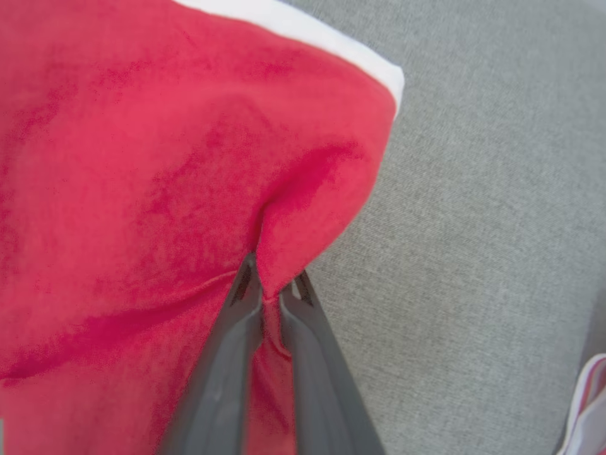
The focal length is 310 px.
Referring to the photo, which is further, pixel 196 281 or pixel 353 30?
pixel 353 30

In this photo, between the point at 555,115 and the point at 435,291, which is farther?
the point at 555,115

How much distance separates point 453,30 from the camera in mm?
172

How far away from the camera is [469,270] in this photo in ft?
0.49

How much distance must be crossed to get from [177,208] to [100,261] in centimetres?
3.5

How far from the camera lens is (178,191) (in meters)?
0.12

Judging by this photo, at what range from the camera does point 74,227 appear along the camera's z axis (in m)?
0.11

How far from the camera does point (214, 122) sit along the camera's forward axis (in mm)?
123

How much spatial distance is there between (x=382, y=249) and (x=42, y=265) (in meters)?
0.14

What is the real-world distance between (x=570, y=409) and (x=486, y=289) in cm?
8.0

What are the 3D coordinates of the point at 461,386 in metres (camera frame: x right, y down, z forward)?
(0.074, 0.075, 0.142)

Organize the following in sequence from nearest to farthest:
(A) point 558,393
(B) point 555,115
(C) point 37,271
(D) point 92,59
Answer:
(C) point 37,271, (D) point 92,59, (A) point 558,393, (B) point 555,115

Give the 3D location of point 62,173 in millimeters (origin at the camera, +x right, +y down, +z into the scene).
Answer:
(-92, -21, 112)

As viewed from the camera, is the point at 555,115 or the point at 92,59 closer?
the point at 92,59

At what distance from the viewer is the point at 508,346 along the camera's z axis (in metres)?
0.15

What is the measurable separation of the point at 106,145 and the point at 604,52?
287 mm

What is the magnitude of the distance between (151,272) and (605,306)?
0.23 m

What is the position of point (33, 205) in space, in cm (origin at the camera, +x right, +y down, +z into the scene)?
(-10.1, -0.9, 10.7)

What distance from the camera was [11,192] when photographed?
4.24 inches

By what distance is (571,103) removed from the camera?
0.18 m

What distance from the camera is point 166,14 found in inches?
5.34

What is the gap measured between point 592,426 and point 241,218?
7.71 inches

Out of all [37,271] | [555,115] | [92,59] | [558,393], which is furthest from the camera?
[555,115]
